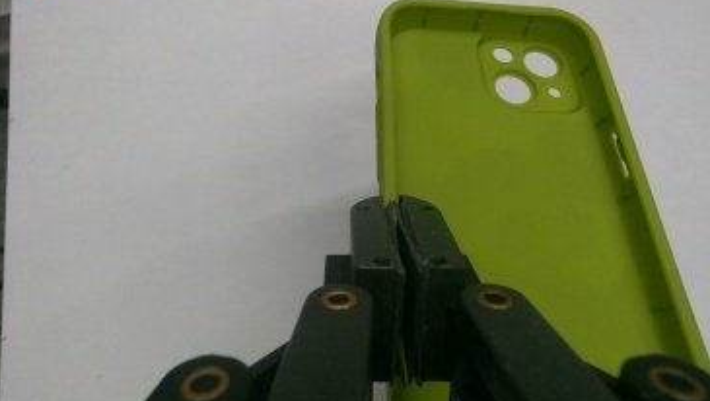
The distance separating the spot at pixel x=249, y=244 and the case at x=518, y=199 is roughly 120 millimetres.
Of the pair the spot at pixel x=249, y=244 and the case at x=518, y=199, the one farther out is the spot at pixel x=249, y=244.
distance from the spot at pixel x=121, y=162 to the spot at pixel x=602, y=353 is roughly 217 millimetres
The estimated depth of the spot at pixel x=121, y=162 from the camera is 212 millimetres.
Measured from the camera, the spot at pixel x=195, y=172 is 209 millimetres away.
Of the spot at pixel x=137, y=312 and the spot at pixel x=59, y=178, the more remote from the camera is the spot at pixel x=59, y=178.
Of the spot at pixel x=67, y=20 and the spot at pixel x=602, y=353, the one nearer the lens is the spot at pixel x=602, y=353.
